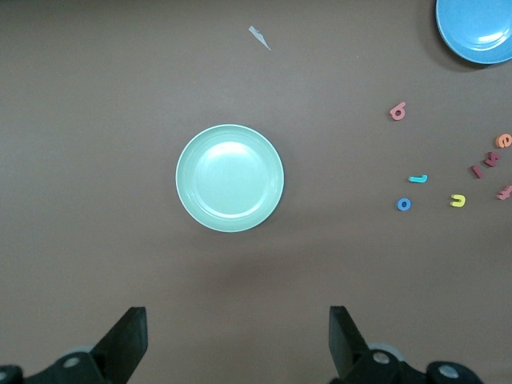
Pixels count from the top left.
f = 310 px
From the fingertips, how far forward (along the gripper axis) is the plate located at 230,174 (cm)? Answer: Projected onto the approach axis, the distance from the fingertips to the plate located at 230,174 comes to 42.9 cm.
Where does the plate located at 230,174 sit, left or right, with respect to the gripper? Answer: Horizontally, the plate located at 230,174 is offset from the gripper to the left.
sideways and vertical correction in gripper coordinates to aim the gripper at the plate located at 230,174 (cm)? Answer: Aligning the claw with the plate located at 230,174 in the gripper's own frame takes 4.4 cm to the left and 6.5 cm up.
